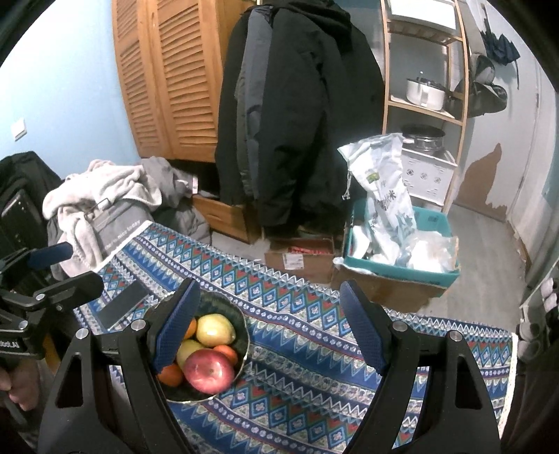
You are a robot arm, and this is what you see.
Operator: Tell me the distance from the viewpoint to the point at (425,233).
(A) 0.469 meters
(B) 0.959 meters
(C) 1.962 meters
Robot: (A)
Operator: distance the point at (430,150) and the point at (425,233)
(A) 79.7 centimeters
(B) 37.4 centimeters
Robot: (B)
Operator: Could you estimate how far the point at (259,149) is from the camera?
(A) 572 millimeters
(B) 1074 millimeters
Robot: (A)
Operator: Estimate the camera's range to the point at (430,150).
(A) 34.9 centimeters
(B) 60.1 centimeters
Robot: (B)
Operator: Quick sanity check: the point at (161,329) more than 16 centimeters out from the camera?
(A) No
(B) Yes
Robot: (A)
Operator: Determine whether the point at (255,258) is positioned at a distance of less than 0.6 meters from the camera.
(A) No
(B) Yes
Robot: (A)
